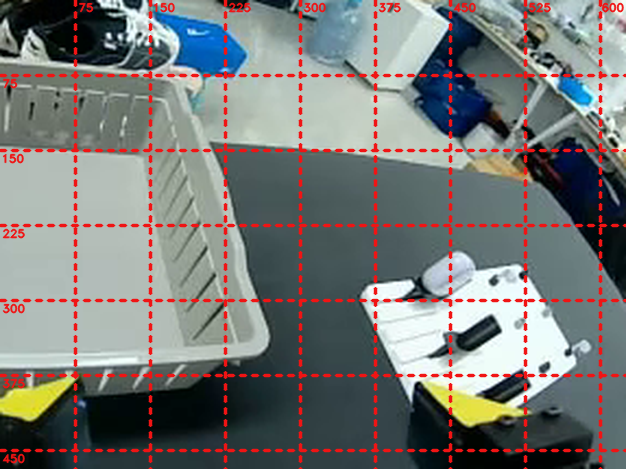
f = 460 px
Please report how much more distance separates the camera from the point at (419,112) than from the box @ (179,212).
107.1 in
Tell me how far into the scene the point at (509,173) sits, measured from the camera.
96.7 in
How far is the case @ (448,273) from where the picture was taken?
15.7 in
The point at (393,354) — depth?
14.6 in
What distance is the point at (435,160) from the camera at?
103.3 in
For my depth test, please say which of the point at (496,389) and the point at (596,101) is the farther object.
the point at (596,101)
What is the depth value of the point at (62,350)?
9.6 in
